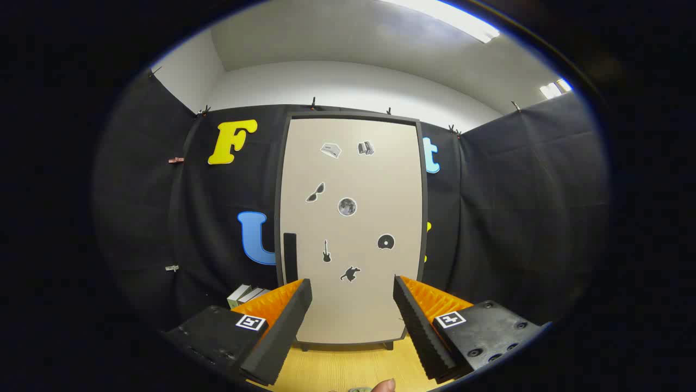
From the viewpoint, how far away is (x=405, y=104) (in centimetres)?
129.0

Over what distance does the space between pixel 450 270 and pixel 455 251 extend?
0.170 m

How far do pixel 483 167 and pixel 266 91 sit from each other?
164.6cm

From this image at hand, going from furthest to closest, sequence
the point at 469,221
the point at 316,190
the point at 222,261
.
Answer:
1. the point at 469,221
2. the point at 222,261
3. the point at 316,190

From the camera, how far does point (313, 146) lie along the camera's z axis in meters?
0.415

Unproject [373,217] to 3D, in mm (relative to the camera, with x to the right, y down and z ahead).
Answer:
(48, 39, 416)

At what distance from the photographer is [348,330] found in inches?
15.02

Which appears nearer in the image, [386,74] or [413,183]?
[413,183]

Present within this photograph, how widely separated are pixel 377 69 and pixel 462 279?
7.002 ft

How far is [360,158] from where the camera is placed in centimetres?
42.2

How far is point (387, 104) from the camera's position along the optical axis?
4.087 ft

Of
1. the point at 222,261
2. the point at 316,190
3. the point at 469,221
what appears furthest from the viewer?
the point at 469,221

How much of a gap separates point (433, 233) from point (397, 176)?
0.809 m

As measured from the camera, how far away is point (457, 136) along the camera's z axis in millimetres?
1085

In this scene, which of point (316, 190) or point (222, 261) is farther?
point (222, 261)

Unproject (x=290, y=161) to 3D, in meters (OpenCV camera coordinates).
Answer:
(-0.152, -0.117, 0.408)

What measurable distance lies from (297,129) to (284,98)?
993 mm

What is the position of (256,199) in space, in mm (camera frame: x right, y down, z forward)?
(-492, -21, 819)

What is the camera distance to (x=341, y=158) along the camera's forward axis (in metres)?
0.419

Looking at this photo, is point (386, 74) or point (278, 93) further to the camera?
point (386, 74)

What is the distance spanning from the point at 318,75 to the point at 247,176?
1145mm

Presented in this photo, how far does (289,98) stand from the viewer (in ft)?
3.448

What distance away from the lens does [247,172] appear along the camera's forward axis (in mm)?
822
